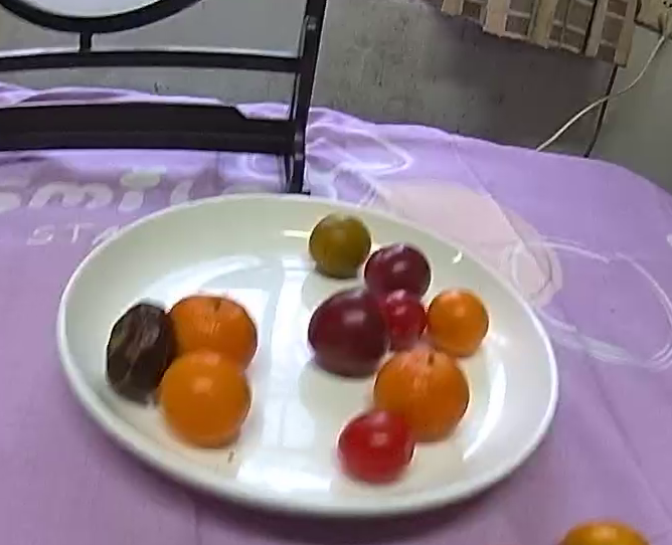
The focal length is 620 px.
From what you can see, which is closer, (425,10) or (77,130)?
(77,130)

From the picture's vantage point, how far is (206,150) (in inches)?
19.35

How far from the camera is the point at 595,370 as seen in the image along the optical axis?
0.361 metres

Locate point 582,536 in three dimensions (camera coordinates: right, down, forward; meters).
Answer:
(0.107, 0.107, 0.230)

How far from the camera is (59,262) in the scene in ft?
1.192

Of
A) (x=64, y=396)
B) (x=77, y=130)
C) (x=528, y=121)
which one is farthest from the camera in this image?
(x=528, y=121)

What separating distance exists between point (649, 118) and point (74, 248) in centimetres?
119.7

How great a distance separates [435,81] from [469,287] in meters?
0.849

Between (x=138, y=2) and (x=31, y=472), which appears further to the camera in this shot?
(x=138, y=2)

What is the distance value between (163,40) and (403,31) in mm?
426

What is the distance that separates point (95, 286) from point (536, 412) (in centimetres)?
23.8

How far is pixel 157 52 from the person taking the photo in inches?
17.45

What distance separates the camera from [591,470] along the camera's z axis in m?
0.295

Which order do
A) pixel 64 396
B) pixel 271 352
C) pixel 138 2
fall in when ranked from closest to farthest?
1. pixel 64 396
2. pixel 271 352
3. pixel 138 2

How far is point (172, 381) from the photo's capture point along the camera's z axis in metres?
0.248

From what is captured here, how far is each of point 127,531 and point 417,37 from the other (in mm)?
1047

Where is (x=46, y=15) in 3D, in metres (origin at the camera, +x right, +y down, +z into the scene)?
(-0.221, -0.215, 0.423)

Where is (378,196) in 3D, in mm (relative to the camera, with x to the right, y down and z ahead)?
(34, -62, 501)

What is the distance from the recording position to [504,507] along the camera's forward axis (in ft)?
0.876

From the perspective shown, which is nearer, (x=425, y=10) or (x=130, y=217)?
(x=130, y=217)

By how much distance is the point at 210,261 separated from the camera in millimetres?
380

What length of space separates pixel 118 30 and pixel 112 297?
0.734 ft

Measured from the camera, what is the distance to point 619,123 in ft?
3.861
